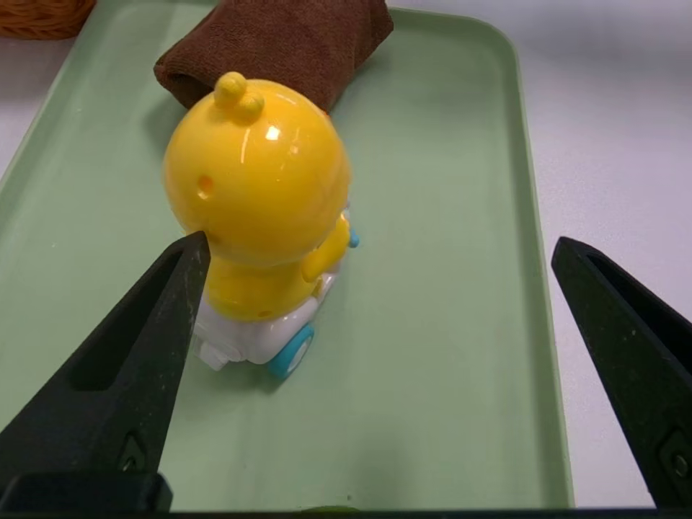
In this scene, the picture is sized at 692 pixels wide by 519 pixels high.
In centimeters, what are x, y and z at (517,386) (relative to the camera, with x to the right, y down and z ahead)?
(7.7, 5.7, 20.7)

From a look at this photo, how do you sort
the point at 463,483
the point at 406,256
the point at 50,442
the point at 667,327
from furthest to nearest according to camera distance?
the point at 406,256
the point at 463,483
the point at 667,327
the point at 50,442

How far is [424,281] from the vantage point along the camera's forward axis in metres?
0.228

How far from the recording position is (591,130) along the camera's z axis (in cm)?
28.6

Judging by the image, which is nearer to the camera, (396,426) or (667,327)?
(667,327)

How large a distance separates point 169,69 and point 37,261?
111mm

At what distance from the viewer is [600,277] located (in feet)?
0.330

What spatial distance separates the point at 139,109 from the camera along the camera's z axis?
0.266 m

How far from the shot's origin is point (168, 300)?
9.1cm

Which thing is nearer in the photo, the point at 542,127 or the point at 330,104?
the point at 330,104

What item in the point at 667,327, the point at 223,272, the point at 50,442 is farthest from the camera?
the point at 223,272

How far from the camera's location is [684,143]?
0.940 feet

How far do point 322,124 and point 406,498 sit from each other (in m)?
0.146

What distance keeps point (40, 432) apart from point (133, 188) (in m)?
0.199

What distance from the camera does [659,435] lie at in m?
0.081

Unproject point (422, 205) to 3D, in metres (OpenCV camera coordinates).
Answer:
(0.041, -0.029, 0.249)

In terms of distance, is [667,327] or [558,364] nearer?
[667,327]

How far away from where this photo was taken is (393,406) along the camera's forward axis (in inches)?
7.85

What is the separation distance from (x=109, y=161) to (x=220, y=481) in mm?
173

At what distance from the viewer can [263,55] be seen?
0.216 metres

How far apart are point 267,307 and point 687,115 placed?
0.991 feet

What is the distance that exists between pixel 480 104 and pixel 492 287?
0.125m

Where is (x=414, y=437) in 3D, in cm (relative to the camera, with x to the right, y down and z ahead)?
(2.9, 7.4, 19.4)
